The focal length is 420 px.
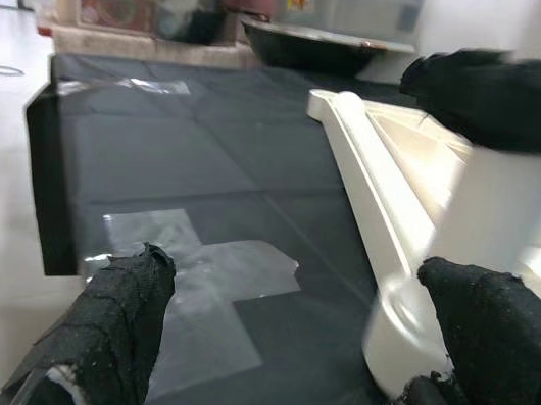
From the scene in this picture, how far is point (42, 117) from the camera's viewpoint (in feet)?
2.654

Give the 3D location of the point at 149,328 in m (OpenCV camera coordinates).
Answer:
(-0.025, 0.026, 0.085)

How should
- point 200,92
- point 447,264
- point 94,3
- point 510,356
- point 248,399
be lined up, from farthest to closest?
point 94,3 > point 200,92 > point 248,399 > point 447,264 > point 510,356

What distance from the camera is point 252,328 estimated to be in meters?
0.212

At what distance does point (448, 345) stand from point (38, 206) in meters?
0.979

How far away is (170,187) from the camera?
1.123ft

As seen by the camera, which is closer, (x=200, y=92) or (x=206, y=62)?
(x=200, y=92)

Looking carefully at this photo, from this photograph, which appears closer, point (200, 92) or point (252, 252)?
point (252, 252)

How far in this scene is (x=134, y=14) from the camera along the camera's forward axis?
108.1 cm

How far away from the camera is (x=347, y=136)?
43.7 centimetres

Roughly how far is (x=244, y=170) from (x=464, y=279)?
0.319 metres

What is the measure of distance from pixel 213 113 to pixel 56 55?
39.3 centimetres

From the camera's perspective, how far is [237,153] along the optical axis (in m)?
0.436

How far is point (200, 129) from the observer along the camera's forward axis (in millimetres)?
484

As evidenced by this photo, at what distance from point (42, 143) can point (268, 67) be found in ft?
1.648

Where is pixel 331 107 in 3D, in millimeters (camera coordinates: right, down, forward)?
(79, -124, 544)

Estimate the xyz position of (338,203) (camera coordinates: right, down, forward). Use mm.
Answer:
(61, 1, 371)

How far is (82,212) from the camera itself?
0.945 ft

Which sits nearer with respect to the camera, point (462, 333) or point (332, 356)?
point (462, 333)

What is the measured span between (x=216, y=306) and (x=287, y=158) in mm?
256

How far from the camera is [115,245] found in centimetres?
25.9

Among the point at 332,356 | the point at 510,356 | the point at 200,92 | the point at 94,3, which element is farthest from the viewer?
the point at 94,3

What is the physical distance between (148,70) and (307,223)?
51.8 centimetres
